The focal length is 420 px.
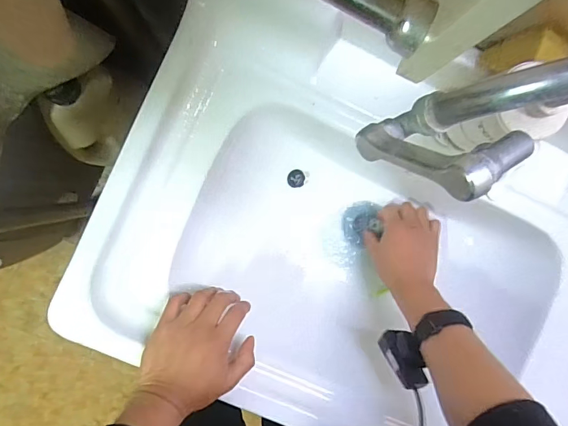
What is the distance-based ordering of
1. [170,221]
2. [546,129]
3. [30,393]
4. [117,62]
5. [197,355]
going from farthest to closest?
[30,393] > [117,62] > [170,221] > [197,355] > [546,129]

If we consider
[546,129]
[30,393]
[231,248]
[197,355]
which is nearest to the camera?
[546,129]

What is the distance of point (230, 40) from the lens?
1.529 feet

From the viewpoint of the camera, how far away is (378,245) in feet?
1.912

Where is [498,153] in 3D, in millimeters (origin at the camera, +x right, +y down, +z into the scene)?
(104, -29, 203)

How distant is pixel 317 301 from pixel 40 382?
110.5cm

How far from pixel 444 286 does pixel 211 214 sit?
0.376 metres

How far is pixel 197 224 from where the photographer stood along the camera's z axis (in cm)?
51.9

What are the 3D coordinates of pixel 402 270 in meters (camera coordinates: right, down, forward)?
(0.159, 0.077, 0.559)

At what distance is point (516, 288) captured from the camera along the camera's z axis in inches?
22.63

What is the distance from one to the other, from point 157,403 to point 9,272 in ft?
3.613

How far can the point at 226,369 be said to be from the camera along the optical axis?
44.7cm

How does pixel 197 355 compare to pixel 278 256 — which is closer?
pixel 197 355

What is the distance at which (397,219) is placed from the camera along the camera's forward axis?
584mm

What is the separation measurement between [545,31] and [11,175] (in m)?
0.916

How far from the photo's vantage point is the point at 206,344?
1.469 feet

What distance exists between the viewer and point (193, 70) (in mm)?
464

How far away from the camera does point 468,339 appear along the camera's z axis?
0.437 m

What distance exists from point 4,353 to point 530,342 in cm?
144.5

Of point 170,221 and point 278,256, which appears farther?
point 278,256

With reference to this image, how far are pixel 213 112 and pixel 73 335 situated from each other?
29.2cm

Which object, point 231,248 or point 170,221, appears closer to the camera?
point 170,221

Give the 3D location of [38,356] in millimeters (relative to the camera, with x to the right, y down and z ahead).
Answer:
(-751, 439, 1280)
